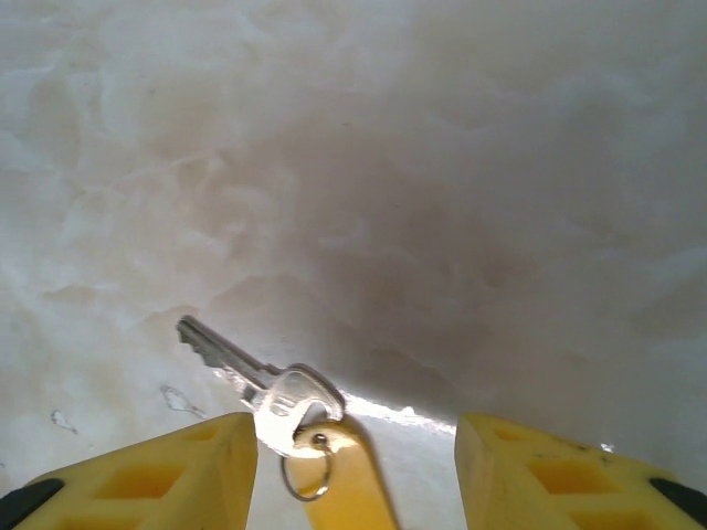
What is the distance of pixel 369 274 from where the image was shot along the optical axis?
0.104 metres

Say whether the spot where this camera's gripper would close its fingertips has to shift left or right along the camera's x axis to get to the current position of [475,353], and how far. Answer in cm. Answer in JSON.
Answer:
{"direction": "right", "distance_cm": 2.7}

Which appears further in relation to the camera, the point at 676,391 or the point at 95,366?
the point at 95,366

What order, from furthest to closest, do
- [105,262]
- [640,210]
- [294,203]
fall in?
[105,262] → [294,203] → [640,210]

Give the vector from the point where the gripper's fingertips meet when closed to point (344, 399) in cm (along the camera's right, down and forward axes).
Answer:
(-0.3, -0.2, 1.9)

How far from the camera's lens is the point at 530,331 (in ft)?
0.313

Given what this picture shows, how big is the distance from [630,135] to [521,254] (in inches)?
1.19

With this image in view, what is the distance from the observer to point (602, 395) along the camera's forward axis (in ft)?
0.306

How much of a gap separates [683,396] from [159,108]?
0.457 ft

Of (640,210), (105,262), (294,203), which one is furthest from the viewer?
(105,262)

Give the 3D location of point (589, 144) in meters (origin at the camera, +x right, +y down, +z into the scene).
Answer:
(0.047, -0.025, 0.085)

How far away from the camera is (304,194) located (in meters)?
0.105

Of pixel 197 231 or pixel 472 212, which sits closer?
pixel 472 212

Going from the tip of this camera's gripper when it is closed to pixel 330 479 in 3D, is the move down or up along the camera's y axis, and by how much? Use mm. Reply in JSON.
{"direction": "down", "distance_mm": 20}

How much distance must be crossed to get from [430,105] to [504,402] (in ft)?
0.226

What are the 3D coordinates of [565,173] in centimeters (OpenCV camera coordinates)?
(4.3, -1.9, 8.8)

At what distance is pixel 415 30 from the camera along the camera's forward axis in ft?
0.299

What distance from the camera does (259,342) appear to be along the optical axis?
11.7cm

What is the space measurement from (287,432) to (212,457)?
0.050 m

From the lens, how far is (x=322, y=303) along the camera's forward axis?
0.359 ft

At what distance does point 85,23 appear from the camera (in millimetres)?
115

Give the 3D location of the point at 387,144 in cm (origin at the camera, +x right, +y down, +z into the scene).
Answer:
(0.7, -2.8, 9.7)

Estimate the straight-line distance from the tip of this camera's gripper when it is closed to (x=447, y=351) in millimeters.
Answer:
28

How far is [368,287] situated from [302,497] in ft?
0.195

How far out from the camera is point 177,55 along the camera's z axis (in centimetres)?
10.9

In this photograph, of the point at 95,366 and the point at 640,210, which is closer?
the point at 640,210
